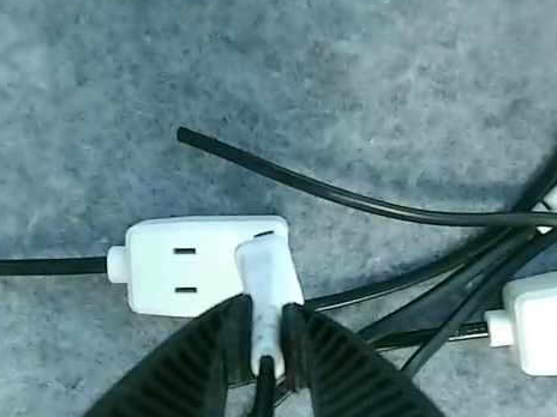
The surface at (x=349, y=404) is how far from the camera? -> ~95 mm
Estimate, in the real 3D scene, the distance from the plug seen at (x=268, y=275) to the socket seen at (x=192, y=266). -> ~40 mm
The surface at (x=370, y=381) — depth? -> ~99 mm
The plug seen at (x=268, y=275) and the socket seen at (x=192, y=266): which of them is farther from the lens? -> the socket
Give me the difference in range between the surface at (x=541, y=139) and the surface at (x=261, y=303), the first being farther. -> ~46 mm
